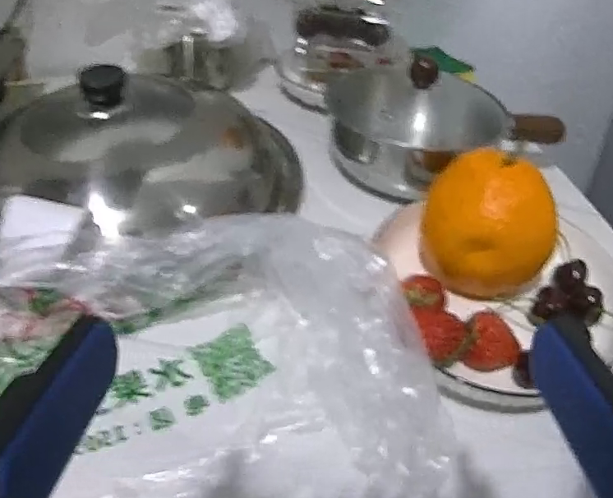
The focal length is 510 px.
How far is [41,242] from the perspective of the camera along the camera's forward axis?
0.880ft

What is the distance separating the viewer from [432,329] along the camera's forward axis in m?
0.266

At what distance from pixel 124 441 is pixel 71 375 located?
18.3cm

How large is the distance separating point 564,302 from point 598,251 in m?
0.068

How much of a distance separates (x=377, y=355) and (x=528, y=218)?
125 millimetres

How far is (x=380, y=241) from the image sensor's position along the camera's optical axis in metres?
0.338

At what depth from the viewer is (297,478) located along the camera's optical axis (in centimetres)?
24.1

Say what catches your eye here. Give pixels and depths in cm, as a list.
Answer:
- bag (241, 391): 28.0 cm

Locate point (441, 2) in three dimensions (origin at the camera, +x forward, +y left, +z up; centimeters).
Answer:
(62.4, -18.9, 34.0)

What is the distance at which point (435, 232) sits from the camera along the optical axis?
1.011 ft

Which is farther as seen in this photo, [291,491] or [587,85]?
[587,85]

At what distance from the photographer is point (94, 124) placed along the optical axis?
36.3 centimetres

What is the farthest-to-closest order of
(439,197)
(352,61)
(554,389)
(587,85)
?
(587,85) > (352,61) > (439,197) > (554,389)

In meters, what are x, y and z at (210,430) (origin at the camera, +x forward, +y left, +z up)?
(0.260, 0.052, -0.099)

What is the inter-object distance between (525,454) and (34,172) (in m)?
0.372

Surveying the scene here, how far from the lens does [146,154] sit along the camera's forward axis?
351mm

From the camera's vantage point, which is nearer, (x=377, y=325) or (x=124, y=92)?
(x=377, y=325)

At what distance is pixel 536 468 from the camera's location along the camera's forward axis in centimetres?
24.3
